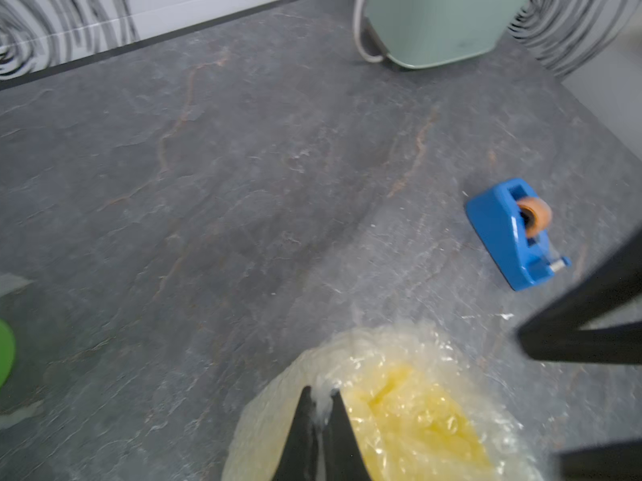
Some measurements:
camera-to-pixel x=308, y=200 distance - 0.311 m
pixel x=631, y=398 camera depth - 0.306 m
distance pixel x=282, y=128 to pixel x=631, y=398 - 0.502 m
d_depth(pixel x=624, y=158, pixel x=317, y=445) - 0.372 m
